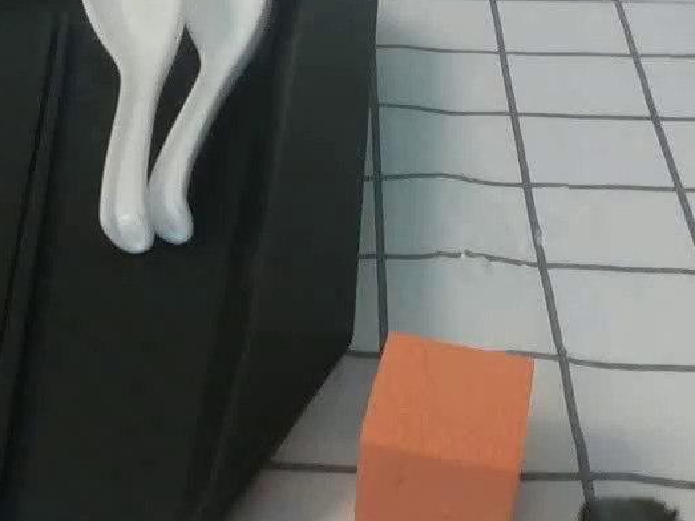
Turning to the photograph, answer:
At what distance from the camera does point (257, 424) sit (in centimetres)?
29.9

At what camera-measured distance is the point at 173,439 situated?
315 millimetres

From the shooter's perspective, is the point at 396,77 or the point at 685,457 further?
the point at 396,77

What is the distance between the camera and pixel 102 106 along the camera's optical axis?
43.4 centimetres

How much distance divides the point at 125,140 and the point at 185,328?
0.07 meters

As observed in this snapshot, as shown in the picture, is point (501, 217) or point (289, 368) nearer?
point (289, 368)

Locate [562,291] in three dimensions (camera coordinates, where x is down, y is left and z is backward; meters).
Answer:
(0.010, -0.067, -0.384)

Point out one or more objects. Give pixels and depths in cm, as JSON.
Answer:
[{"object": "orange cube", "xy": [441, 449], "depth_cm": 27.4}]

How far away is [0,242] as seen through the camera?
1.223 feet

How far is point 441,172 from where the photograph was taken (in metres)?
0.43

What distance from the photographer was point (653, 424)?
34.1 cm

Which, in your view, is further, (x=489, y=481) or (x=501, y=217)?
(x=501, y=217)

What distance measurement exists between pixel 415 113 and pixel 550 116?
0.05 meters

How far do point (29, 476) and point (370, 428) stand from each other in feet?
0.30

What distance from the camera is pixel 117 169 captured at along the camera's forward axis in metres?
0.38

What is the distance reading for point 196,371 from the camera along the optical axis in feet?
1.09

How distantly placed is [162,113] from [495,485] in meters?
0.21

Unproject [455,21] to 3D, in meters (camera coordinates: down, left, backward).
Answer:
(-0.100, -0.045, -0.514)
